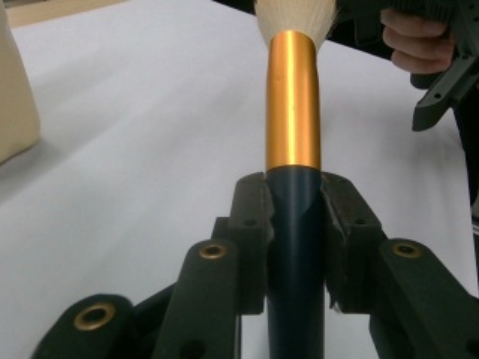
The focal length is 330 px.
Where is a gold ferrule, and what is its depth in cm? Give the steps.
Pixel: (292, 145)
Opposite edges: (267, 100), (318, 100)
Apparent size = 318 - 267 = 51 px
Real size: about 1.4 cm
Distance from the camera = focal length * real size / apparent size = 330 * 1.4 / 51 = 9.1 cm
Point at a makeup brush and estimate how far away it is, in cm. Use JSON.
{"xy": [294, 20], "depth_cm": 9.3}
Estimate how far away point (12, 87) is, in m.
0.195
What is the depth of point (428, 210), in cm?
26.8
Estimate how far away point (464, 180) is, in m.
0.310
